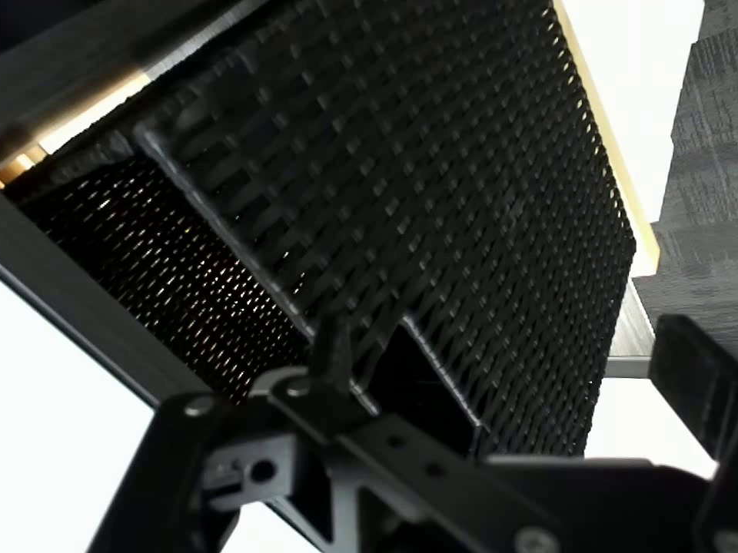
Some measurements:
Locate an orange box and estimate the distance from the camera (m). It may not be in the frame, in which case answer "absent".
absent
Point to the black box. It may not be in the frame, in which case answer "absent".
(440, 200)
